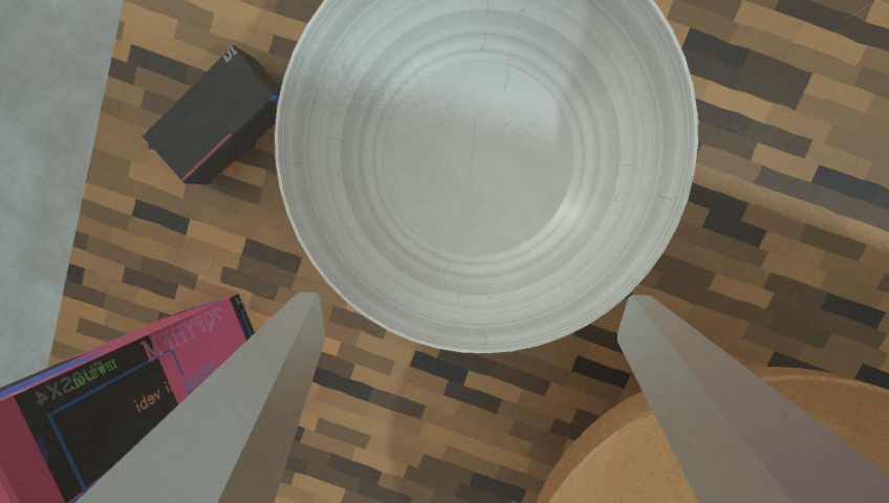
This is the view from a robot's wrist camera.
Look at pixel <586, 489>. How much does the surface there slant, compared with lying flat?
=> 36°
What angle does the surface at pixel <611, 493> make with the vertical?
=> 90°
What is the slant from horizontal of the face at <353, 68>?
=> 50°
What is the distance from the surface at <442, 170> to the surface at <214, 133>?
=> 9.7 centimetres
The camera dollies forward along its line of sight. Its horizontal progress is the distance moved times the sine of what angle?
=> 9°
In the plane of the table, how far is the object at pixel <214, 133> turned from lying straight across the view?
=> 40°
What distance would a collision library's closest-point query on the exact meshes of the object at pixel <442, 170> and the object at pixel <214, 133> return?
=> 2.0 centimetres
